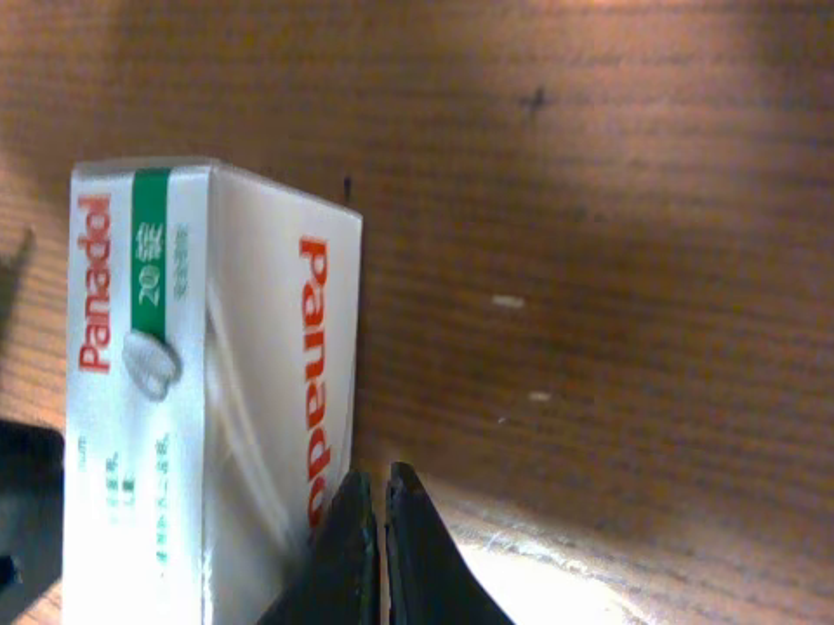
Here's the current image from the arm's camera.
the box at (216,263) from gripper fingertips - 5.2 cm
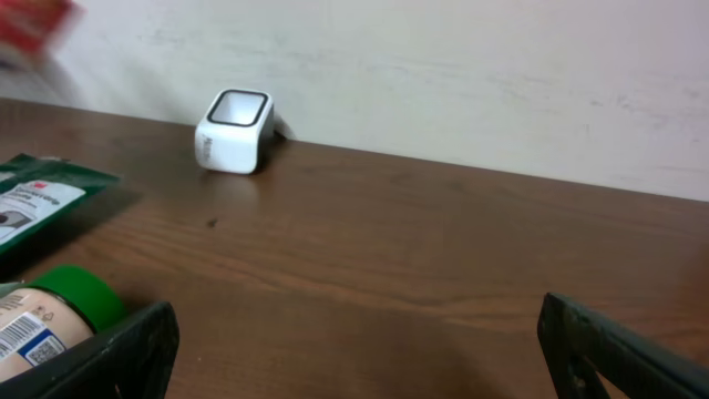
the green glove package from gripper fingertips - 41.1 cm
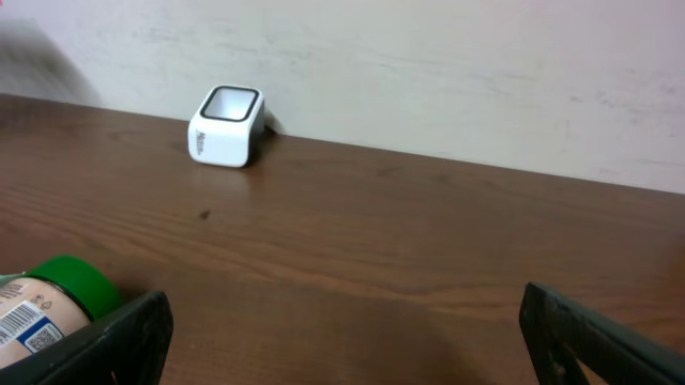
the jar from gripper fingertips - 21.1 cm
